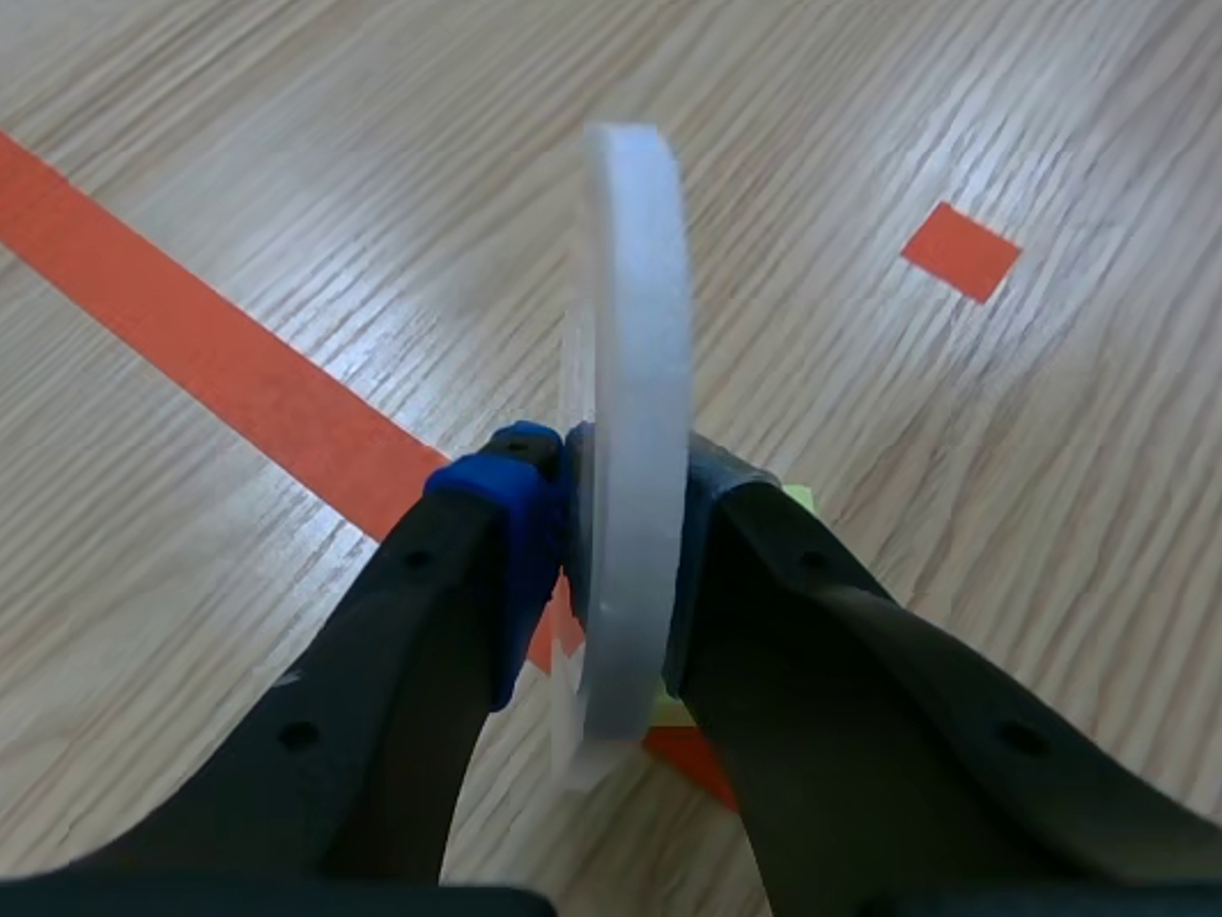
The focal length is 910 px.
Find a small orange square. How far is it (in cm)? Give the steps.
Position in the image: (952, 247)
Edges: (922, 228), (1002, 277)
Size in the image = sqrt((1002 - 922)^2 + (277 - 228)^2) = 94 px
Physical size: about 1.9 cm
Distance from the camera = focal length * physical size / size in the image = 910 * 1.9 / 94 = 18.4 cm
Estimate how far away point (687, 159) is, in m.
0.196
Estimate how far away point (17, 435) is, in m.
0.168
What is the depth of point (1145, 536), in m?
0.157
